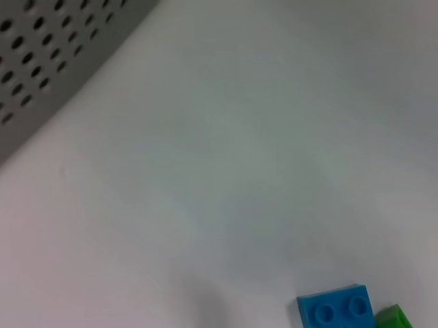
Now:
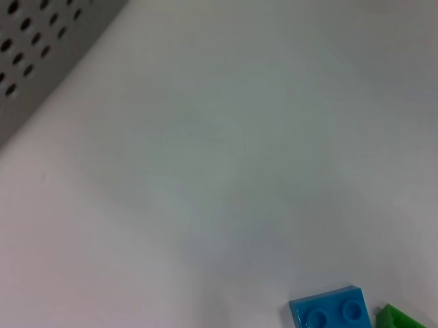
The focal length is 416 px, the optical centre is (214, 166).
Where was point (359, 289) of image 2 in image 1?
[364, 286]
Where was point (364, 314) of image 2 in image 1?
[369, 310]
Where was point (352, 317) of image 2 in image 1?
[358, 312]
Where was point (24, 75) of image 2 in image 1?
[58, 70]
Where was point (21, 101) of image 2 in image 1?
[51, 96]
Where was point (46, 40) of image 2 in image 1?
[80, 39]
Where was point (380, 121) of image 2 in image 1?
[383, 130]
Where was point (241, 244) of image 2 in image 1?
[251, 241]
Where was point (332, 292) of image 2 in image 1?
[338, 289]
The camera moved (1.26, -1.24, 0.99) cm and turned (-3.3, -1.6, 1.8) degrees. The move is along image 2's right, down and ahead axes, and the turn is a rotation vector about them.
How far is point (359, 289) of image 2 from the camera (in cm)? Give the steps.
Same point in image 1: (364, 286)
Lens distortion: small
Without the rotation = (364, 286) rotated by (3.3, 1.6, -1.8) degrees = (378, 257)
Shift in y = 257 − 289 = -32 px
Pixels from centre = 257 − 166 = 91 px
Depth = (focal length × move down − pixels from centre × move ahead) / shift = (416 × (-1.24) − 91 × 0.99) / (-32) = (-515.84 − 90.09) / (-32) = -605.93 / (-32) = 18.9 cm
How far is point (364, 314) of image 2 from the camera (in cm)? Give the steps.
Same point in image 1: (369, 310)
Lens distortion: small
Without the rotation = (369, 310) rotated by (3.3, 1.6, -1.8) degrees = (384, 280)
Shift in y = 280 − 314 = -34 px
Pixels from centre = 280 − 166 = 114 px
Depth = (focal length × move down − pixels from centre × move ahead) / shift = (416 × (-1.24) − 114 × 0.99) / (-34) = (-515.84 − 112.86) / (-34) = -628.7 / (-34) = 18.5 cm
